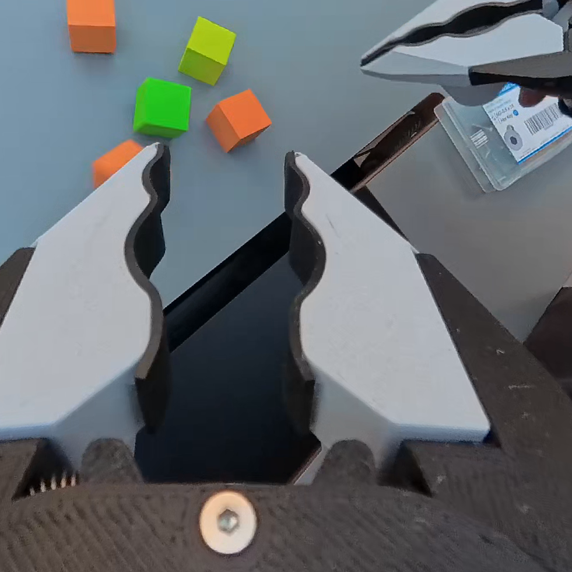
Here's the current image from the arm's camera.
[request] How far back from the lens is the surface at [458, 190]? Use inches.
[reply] 14.4 in
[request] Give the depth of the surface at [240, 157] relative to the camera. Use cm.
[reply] 28.9 cm
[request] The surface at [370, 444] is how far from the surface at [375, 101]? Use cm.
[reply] 32.0 cm
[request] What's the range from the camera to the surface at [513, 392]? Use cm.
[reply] 7.6 cm
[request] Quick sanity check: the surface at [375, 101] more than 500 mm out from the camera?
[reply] No
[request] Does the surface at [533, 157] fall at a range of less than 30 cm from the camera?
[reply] No
